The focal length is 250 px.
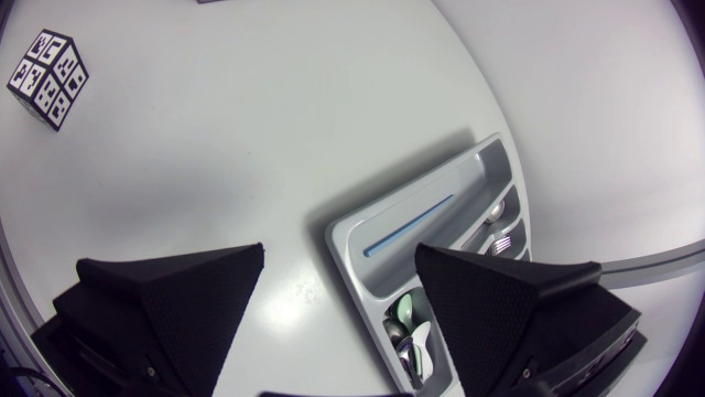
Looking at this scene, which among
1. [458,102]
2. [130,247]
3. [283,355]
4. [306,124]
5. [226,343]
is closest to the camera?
[226,343]

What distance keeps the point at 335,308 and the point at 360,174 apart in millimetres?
137

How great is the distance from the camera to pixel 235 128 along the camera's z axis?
19.9cm

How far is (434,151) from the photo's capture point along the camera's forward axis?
0.338 metres

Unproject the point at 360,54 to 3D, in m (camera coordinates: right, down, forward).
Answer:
(0.024, -0.173, 0.298)

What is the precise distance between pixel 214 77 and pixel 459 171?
14.00 inches

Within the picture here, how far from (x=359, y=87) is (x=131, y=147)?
0.250 metres

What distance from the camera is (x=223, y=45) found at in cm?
20.2

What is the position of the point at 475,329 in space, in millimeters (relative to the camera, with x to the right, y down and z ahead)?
(39, 42, 57)

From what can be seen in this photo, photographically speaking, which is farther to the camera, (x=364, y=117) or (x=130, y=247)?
(x=364, y=117)

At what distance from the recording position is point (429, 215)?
30.4 cm

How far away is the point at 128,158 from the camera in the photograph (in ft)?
0.476

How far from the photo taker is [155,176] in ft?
0.516

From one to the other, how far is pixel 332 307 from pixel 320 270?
0.126 feet

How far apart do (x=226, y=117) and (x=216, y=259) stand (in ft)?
0.548

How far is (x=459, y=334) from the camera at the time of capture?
0.212ft

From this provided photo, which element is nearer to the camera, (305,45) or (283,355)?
(283,355)

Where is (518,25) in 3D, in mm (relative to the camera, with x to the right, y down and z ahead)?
(424, -385, 398)

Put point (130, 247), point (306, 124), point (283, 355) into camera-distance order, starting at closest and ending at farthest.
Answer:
point (130, 247) → point (283, 355) → point (306, 124)

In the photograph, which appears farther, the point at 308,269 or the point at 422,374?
the point at 422,374

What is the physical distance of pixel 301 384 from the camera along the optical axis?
0.182 meters

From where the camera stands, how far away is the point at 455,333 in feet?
0.222

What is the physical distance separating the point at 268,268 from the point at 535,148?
72.7 centimetres
